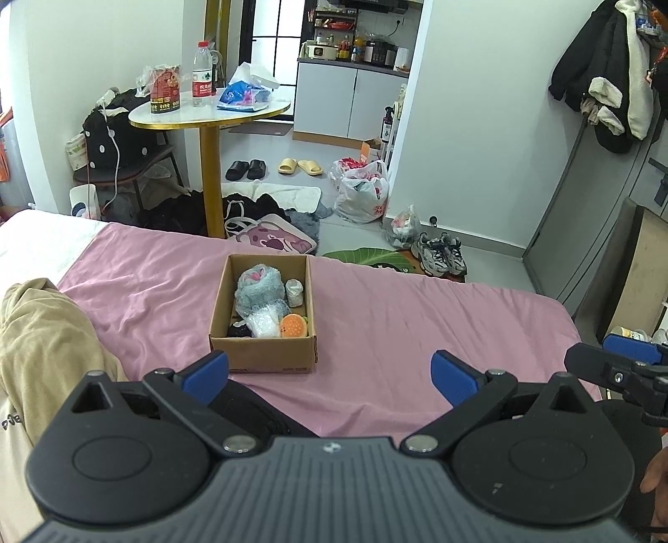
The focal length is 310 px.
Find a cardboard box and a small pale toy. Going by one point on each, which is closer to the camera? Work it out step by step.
Cardboard box: at (261, 357), depth ~ 43.4 cm
Small pale toy: at (294, 290), depth ~ 55.8 cm
Compare the depths: 43.4 < 55.8
Closer to the camera: cardboard box
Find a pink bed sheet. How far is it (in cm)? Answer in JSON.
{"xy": [397, 318], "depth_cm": 59.0}
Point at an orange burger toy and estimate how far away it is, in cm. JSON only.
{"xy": [293, 325], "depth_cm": 50.1}
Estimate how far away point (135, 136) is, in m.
1.027
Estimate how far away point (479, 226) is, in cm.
155.6
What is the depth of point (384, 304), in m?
0.611
